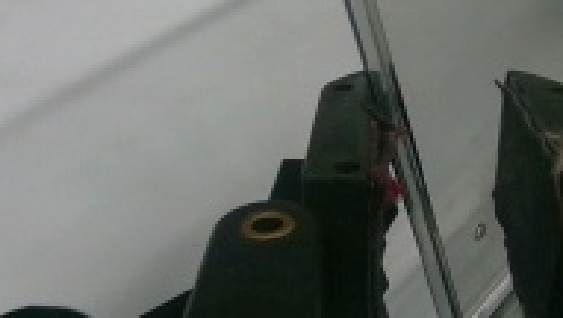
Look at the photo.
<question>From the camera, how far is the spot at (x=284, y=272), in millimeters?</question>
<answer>66 millimeters</answer>
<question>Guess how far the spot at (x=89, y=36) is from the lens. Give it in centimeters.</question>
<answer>20.8 centimeters</answer>
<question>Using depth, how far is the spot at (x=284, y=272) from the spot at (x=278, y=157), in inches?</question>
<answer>4.7 inches</answer>
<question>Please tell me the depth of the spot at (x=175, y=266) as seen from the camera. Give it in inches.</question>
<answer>6.5 inches</answer>
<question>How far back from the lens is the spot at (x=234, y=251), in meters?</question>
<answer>0.069 meters</answer>
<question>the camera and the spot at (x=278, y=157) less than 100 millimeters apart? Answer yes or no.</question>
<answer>no</answer>
